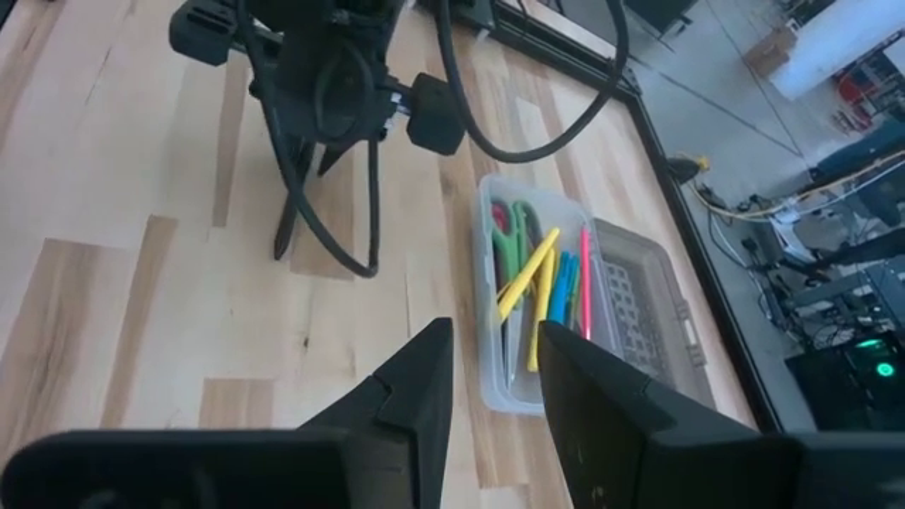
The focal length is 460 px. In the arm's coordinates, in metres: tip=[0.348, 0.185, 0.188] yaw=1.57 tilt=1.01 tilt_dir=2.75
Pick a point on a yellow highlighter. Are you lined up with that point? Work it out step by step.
Yellow highlighter: at (545, 287)
Spot straight below the gripper: (283, 448)
Gap right in the image ~ 0.197 m
Gap up in the image ~ 0.149 m
Image right, in the arm's axes = (cos(yaw), sin(yaw)) = (cos(1.57), sin(1.57)) = (0.001, 1.000)
Image up, in the arm's axes = (-sin(yaw), cos(yaw)) = (-1.000, 0.001)
Move = gap right * image right + gap up * image up = 0.197 * (0.001, 1.000) + 0.149 * (-1.000, 0.001) = (-0.149, 0.197) m
Goal = tip + move = (0.348, 0.185) + (-0.149, 0.197) = (0.199, 0.382) m
Distance to move = sqrt((-0.149)**2 + 0.197**2) = 0.247 m
Lined up (within 0.02 m)? 0.247 >= 0.02, so no
